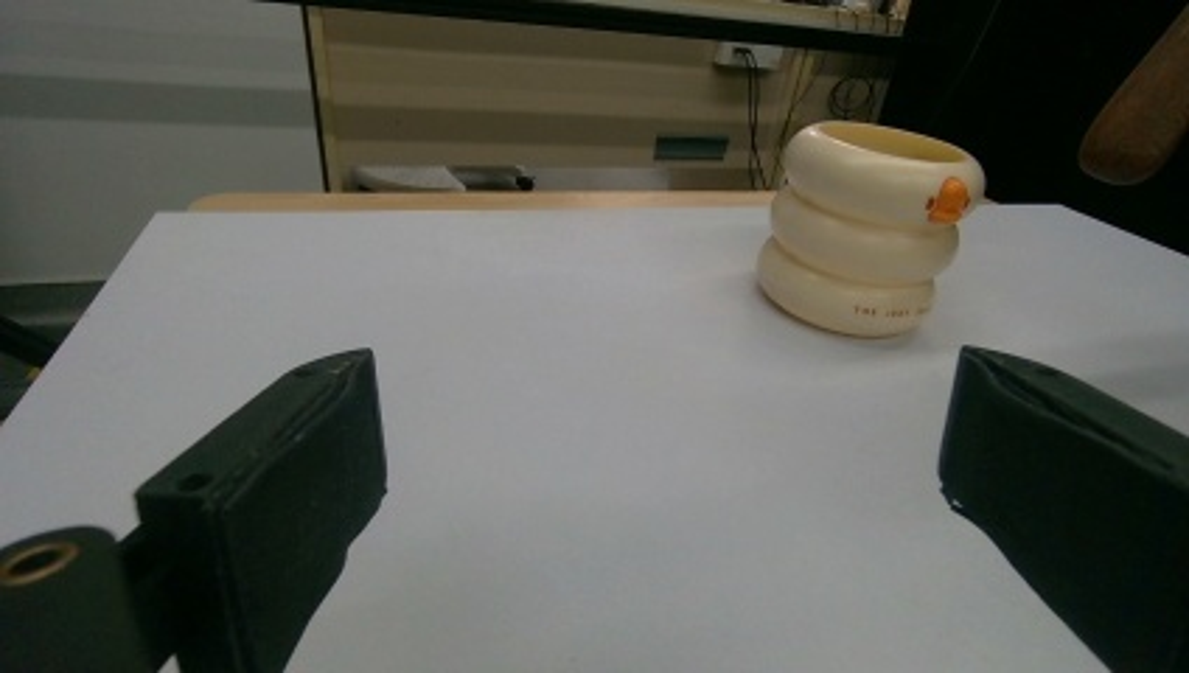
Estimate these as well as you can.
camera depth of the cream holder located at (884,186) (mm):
292
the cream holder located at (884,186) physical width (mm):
96
